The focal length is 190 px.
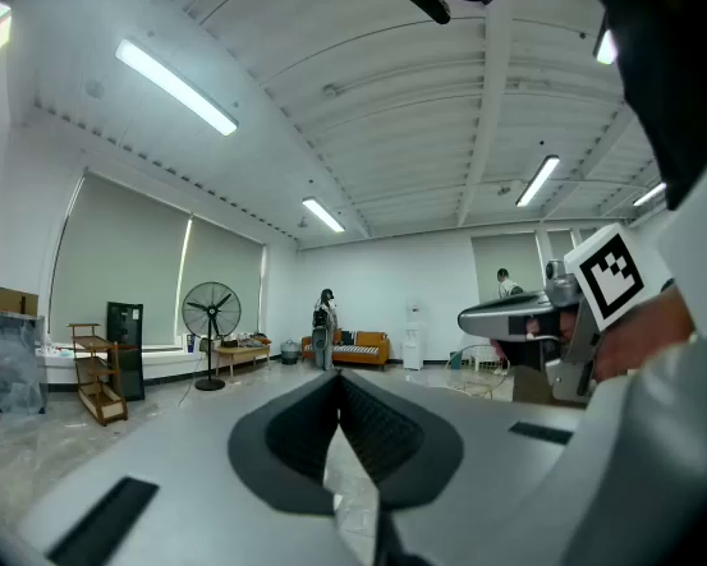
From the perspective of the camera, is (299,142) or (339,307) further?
(339,307)

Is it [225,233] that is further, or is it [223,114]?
[225,233]

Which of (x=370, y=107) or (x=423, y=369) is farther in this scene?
(x=423, y=369)

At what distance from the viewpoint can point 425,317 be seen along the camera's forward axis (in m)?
3.794

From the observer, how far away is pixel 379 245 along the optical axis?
4.341 metres

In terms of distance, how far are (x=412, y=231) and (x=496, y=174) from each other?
6.397 feet

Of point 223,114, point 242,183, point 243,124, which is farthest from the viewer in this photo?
point 242,183

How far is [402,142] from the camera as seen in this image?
186.3 centimetres

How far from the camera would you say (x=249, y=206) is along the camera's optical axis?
3.052 meters

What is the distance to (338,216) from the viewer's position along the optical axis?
3.637 m

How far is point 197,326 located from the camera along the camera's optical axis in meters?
2.020

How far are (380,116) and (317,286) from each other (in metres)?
3.725

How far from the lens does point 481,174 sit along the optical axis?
200.2cm

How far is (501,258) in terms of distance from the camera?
349.0 cm

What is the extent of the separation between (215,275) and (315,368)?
8.210 ft

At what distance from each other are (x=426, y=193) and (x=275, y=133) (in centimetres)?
237.1

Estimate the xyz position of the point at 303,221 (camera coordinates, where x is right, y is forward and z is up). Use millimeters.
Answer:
(-852, 3152, 1066)

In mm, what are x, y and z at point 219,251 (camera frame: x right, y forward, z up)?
(-2421, 2970, 571)

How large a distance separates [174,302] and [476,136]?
450.8 cm

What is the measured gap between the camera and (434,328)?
3700 millimetres

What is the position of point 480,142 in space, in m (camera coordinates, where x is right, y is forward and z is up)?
(1.386, 1.594, 1.464)

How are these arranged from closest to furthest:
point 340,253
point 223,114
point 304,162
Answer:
point 223,114 → point 304,162 → point 340,253

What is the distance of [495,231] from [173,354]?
612.8cm
